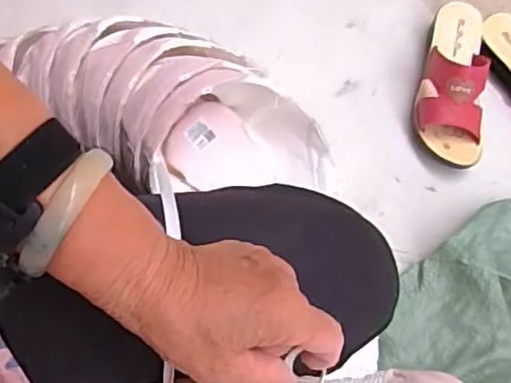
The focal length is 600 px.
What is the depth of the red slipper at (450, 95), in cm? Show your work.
Edge pixels: (459, 2), (444, 163)
True size across the view: about 21.0 cm
Apparent size = sqrt((459 - 444)^2 + (163 - 2)^2) = 162 px
Distance = focal length * true size / apparent size = 600 * 21.0 / 162 = 77.8 cm
